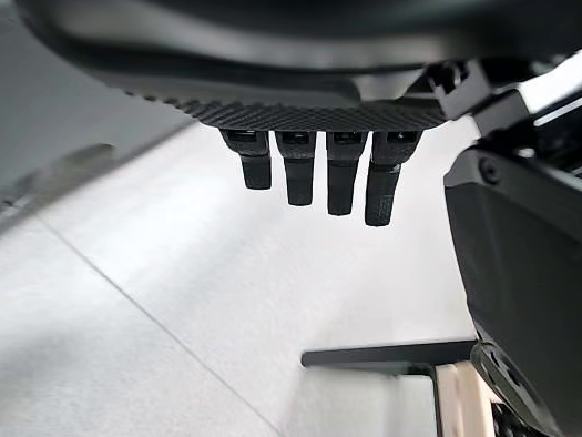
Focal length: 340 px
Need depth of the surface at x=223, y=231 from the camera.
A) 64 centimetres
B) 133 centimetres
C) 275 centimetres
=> A
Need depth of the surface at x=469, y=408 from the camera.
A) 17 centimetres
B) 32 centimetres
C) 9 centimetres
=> B
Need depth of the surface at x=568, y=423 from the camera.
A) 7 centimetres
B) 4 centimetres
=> A
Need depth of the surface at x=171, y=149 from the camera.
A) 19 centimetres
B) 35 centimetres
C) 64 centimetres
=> C
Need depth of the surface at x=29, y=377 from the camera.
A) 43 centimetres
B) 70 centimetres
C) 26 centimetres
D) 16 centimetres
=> A
